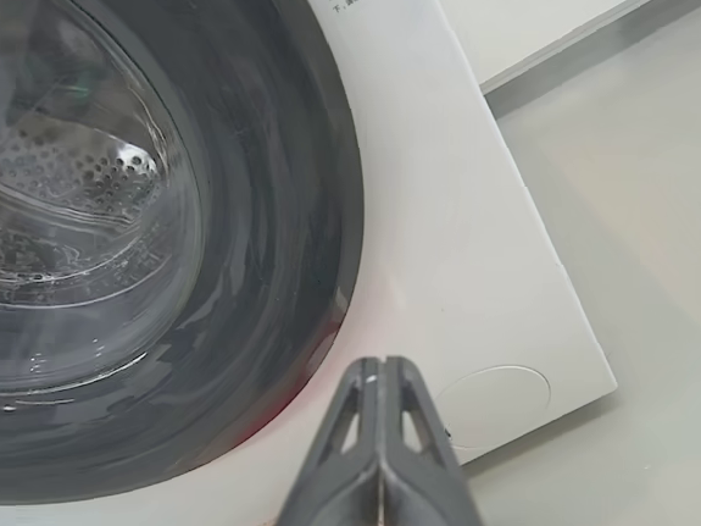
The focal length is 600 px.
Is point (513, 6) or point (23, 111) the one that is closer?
point (23, 111)

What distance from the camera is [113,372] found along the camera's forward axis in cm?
45.3

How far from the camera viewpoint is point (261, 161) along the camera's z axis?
38.2 cm

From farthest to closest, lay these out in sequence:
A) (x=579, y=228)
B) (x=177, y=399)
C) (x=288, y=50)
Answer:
(x=579, y=228)
(x=177, y=399)
(x=288, y=50)

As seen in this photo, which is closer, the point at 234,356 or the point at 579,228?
the point at 234,356

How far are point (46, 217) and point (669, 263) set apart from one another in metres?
0.603

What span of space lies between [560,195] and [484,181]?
49.2 cm

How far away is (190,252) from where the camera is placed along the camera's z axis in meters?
0.433

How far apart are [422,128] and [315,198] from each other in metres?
0.079

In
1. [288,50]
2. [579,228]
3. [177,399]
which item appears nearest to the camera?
[288,50]

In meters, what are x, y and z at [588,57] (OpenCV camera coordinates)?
(0.413, -0.353, 1.080)

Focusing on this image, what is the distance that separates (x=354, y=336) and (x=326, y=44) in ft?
0.675

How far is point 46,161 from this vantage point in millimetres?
438

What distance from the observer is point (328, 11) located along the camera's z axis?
351 mm

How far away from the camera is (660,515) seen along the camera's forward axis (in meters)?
0.456

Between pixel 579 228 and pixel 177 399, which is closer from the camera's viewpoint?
pixel 177 399

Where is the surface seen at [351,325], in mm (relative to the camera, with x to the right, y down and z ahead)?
(1, 47, 456)

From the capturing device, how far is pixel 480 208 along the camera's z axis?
0.422 meters

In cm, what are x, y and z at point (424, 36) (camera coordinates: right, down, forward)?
(4.3, -12.6, 36.2)

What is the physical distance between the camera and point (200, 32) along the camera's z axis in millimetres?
346

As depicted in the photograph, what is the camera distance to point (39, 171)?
1.452ft

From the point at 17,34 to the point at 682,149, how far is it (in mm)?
735

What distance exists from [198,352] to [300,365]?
0.239 feet
